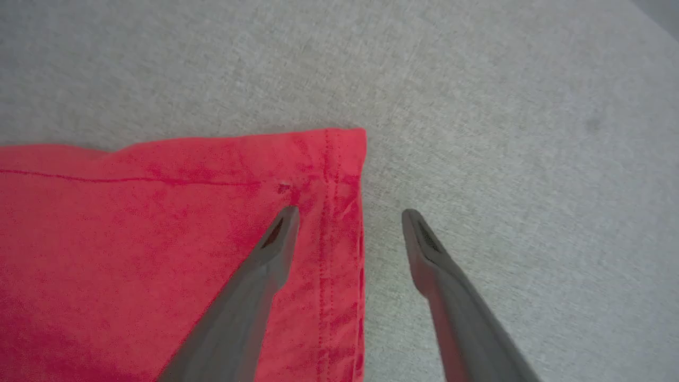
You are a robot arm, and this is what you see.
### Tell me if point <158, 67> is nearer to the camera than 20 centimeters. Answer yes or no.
yes

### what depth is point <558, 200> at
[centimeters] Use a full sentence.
Relative to the camera, point <558, 200> sits at a depth of 14.0 centimeters.

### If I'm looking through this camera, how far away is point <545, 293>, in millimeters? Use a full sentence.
Point <545, 293> is at a depth of 143 millimeters.

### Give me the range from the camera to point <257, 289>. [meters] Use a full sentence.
Seen from the camera, point <257, 289> lies at a depth of 0.068 meters.

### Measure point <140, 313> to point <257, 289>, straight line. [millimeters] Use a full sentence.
The 3D distance between point <140, 313> and point <257, 289> comes to 80 millimeters.

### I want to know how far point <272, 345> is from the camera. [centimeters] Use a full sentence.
The camera is separated from point <272, 345> by 11.9 centimeters.

